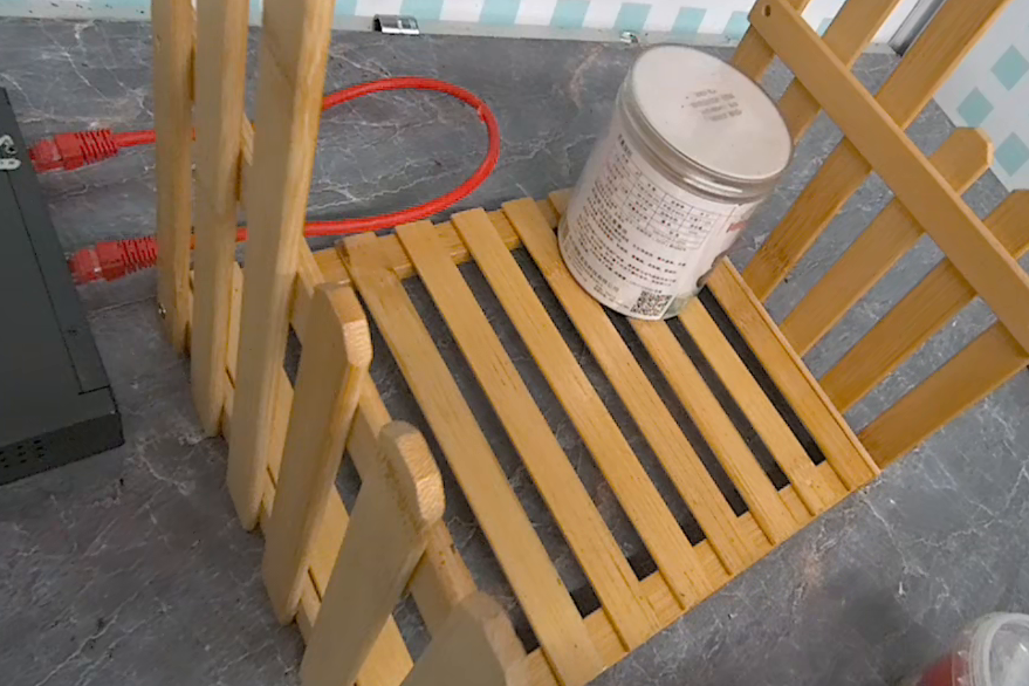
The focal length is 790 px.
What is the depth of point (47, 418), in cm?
26.6
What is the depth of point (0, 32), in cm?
37.4
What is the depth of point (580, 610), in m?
0.32
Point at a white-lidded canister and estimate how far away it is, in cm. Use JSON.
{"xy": [690, 160], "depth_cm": 33.5}
